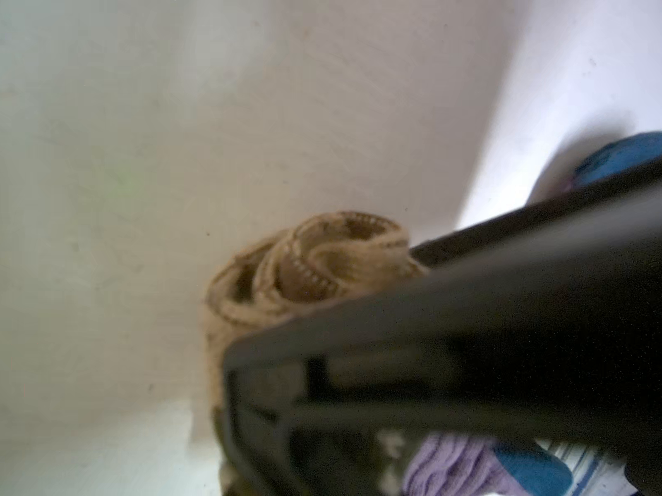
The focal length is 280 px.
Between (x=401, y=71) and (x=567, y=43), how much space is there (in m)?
0.07

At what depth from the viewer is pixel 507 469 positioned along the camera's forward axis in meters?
0.15

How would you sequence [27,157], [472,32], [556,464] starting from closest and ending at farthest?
[27,157] → [472,32] → [556,464]

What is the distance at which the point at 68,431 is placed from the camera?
8.3 cm

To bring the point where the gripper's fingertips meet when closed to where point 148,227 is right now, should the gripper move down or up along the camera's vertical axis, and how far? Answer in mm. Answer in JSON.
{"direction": "up", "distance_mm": 56}

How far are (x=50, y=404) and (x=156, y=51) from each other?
9.9 centimetres

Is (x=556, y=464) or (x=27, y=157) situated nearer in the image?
(x=27, y=157)

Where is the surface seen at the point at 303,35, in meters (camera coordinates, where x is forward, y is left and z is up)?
(0.073, 0.008, 0.053)

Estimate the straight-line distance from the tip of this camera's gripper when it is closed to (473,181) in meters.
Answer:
0.10

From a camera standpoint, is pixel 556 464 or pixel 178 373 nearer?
pixel 178 373

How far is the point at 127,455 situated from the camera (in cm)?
9.3

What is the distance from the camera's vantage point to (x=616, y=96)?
0.12m

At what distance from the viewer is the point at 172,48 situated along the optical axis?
2.52 inches

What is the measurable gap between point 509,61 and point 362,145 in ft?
0.19

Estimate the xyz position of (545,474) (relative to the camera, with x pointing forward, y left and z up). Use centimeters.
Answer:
(15.6, -11.5, -11.5)

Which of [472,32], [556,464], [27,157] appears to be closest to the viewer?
[27,157]

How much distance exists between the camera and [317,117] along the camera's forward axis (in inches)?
3.16

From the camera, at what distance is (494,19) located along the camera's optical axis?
3.50 inches

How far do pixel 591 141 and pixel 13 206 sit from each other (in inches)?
7.78

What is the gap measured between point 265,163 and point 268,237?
21mm

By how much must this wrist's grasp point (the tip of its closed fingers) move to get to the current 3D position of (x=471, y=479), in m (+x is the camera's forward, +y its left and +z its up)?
(0.062, -0.083, -0.068)

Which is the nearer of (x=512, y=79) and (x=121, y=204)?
(x=121, y=204)

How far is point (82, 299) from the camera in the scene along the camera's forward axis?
0.240ft

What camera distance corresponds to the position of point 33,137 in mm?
60

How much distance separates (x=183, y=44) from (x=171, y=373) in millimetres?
91

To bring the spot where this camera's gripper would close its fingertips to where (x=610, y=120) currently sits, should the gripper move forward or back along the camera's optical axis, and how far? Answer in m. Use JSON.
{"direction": "forward", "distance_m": 0.029}

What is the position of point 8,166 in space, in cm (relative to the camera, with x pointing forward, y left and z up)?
(5.9, 7.5, 1.8)
